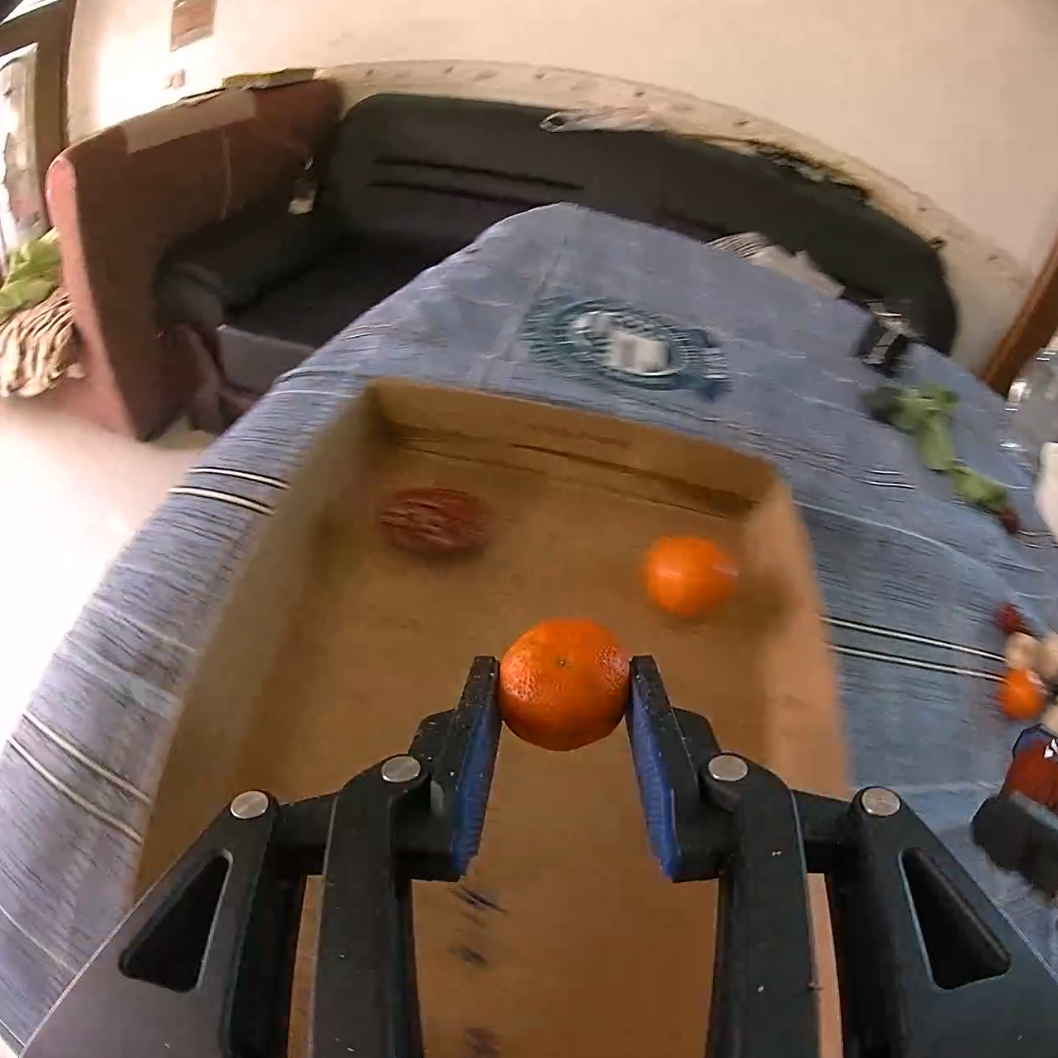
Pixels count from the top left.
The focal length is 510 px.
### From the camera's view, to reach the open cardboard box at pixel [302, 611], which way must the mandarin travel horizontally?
Left

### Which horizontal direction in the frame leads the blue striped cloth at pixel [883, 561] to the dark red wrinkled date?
Left

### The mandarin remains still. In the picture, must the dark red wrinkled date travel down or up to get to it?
Down

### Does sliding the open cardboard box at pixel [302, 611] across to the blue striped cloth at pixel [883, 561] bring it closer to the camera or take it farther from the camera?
Farther

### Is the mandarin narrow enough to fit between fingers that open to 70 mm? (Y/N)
Y

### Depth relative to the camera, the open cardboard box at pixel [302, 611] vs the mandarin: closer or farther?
Farther

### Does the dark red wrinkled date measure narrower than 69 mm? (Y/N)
Y

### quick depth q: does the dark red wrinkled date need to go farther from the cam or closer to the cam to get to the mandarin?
Closer

